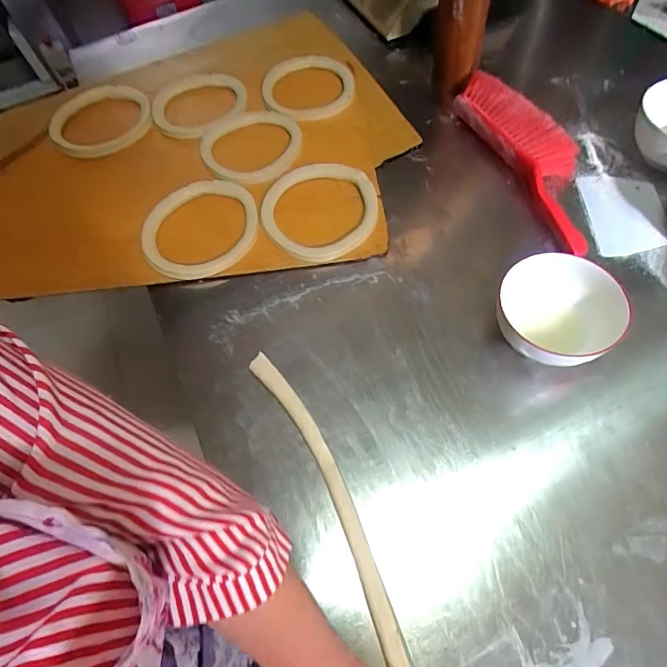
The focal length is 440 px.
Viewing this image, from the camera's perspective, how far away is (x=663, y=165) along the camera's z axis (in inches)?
27.52

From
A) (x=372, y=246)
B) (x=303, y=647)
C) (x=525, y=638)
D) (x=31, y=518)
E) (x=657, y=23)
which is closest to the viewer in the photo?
(x=31, y=518)

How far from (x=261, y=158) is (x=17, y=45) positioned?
1.600 meters

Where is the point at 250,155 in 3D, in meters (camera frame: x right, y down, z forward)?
(-0.164, -0.349, 0.865)

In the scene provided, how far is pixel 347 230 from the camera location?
69.2cm

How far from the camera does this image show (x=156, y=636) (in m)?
0.222

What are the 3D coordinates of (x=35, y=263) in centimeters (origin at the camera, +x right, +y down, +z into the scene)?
(-54.7, -12.8, 80.9)

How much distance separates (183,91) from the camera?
950 millimetres

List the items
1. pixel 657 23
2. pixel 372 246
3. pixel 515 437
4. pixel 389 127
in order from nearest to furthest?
1. pixel 515 437
2. pixel 372 246
3. pixel 389 127
4. pixel 657 23

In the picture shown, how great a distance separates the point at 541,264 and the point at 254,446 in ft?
1.325

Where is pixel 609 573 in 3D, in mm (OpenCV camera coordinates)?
(270, 235, 431)

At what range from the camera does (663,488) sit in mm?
466

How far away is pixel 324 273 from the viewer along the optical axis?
0.639 meters

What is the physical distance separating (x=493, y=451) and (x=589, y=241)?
13.91 inches

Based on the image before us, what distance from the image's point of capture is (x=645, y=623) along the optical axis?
40.9 cm

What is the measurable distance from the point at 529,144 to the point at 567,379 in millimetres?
398

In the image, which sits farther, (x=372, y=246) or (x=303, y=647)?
(x=372, y=246)

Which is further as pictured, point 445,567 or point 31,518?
point 445,567

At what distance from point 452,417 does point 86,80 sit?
1211 millimetres

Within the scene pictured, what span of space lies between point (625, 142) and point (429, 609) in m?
0.804

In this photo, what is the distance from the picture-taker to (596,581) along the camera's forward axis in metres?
0.429

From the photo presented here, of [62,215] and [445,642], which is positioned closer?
[445,642]

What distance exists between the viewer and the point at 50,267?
2.655 feet
